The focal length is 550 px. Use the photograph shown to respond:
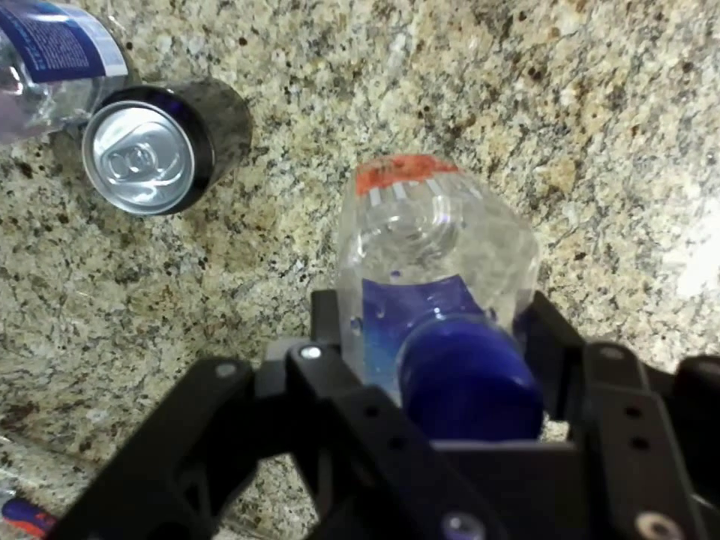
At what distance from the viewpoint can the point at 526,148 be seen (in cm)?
37.2

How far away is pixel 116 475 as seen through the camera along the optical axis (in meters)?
0.085

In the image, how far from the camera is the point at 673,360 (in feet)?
1.411

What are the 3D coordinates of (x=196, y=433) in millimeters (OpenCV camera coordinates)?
(-29, 28, 94)

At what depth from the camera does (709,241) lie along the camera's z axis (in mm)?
394

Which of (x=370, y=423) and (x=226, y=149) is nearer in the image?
(x=370, y=423)

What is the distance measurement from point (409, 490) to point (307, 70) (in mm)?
324

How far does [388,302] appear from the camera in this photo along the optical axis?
0.536 ft

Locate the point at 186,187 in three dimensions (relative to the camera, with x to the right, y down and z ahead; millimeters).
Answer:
(-84, -40, 260)

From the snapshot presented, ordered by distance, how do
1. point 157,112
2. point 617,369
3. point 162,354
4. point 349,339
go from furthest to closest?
1. point 162,354
2. point 157,112
3. point 349,339
4. point 617,369

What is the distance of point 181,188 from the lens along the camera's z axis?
0.260 meters

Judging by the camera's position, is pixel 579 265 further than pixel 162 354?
No

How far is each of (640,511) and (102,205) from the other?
0.396 m

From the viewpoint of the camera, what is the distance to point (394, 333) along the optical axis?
0.157 metres

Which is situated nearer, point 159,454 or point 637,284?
point 159,454

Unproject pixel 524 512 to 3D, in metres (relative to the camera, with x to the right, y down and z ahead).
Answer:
(0.025, 0.036, 0.084)

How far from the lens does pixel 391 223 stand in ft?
0.586

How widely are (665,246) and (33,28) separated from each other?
407mm

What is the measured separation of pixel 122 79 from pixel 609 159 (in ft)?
1.042

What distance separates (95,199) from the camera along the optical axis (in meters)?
0.389

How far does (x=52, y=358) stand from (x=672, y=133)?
48.8 cm

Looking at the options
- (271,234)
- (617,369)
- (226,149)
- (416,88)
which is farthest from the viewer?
(271,234)

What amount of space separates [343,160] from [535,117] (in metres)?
0.128
